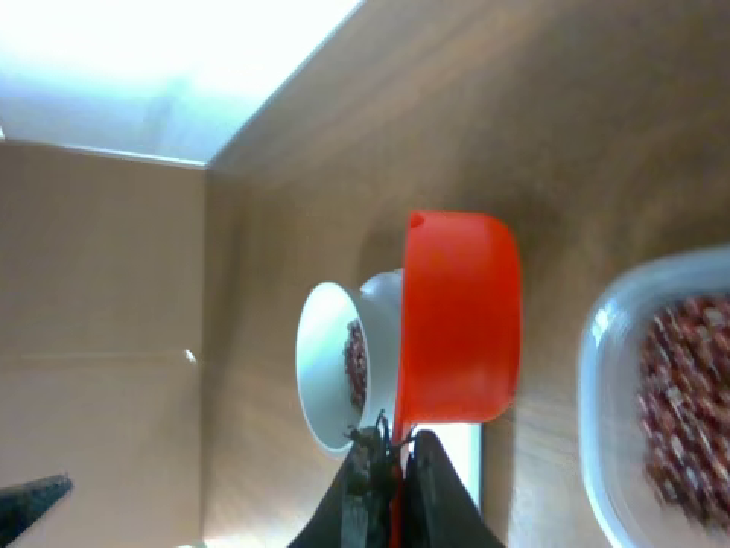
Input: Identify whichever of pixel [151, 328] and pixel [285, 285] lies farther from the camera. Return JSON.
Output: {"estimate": "pixel [151, 328]"}
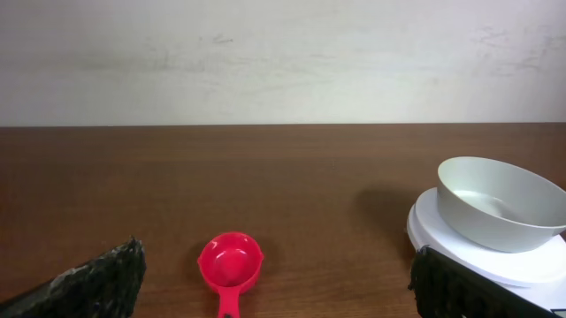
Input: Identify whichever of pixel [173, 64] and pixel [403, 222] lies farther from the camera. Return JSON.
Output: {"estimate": "pixel [173, 64]"}
